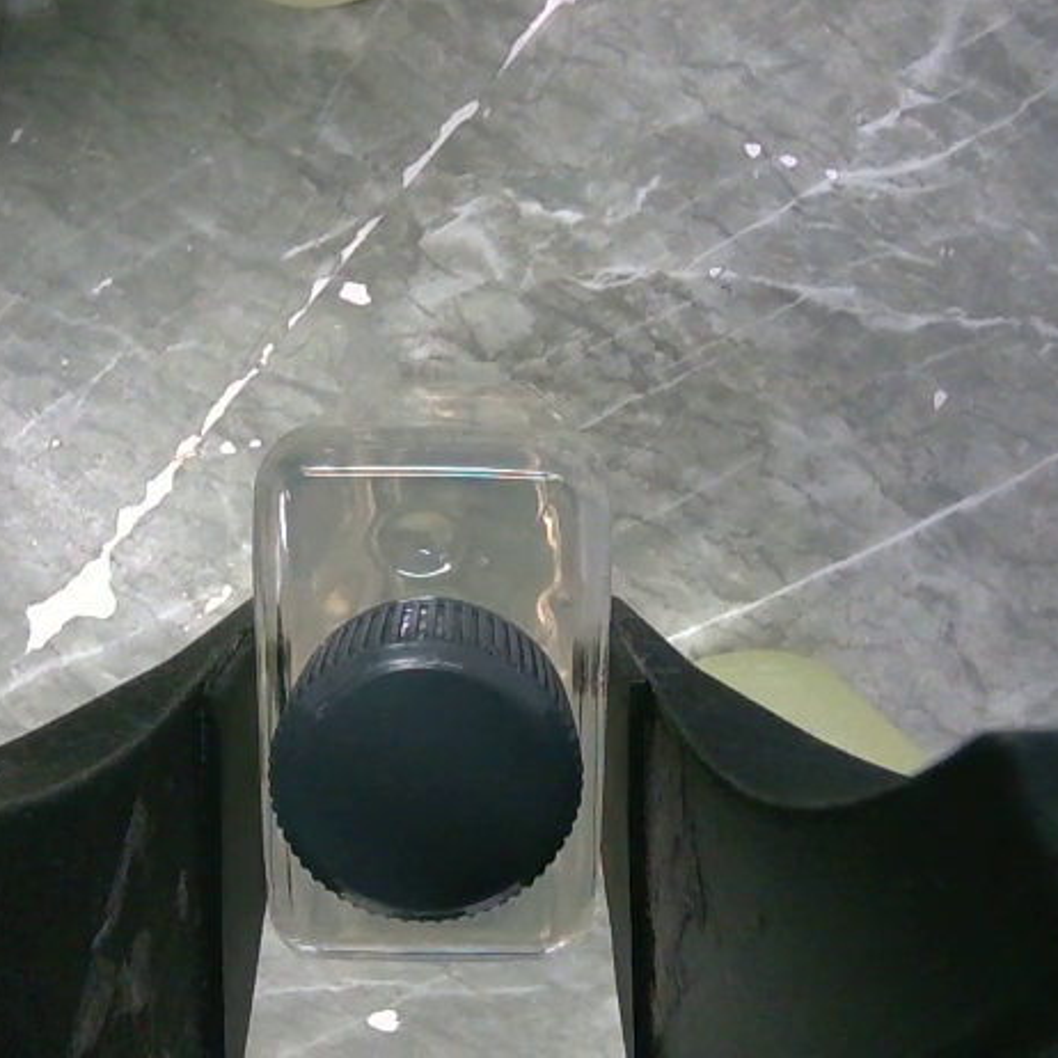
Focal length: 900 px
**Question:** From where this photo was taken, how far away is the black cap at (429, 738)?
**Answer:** Approximately 10 centimetres.

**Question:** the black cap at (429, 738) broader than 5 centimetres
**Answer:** No.

